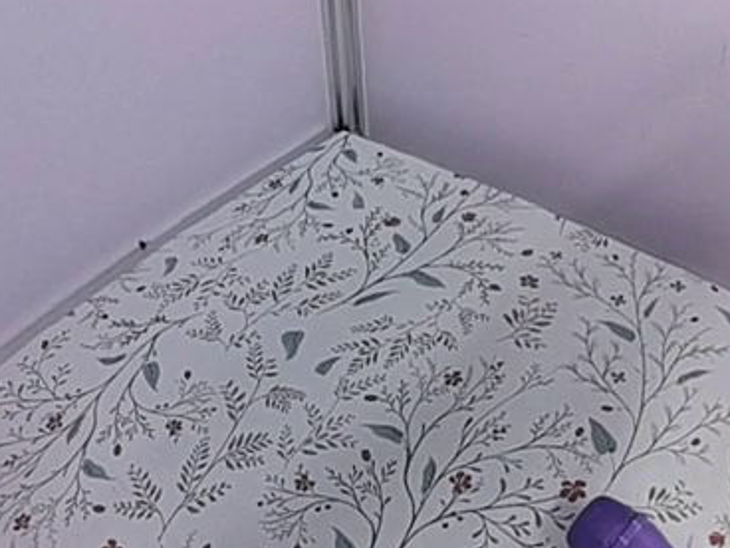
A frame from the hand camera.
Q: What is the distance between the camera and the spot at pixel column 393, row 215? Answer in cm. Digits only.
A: 65.9
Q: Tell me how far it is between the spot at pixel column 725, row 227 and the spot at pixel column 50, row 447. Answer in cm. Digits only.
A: 61.9
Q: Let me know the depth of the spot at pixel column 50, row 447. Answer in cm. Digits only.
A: 47.8
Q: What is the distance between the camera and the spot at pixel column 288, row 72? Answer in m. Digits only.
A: 0.740
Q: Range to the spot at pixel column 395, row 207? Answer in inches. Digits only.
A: 26.4
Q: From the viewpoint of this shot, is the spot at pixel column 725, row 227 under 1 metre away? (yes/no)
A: Yes.
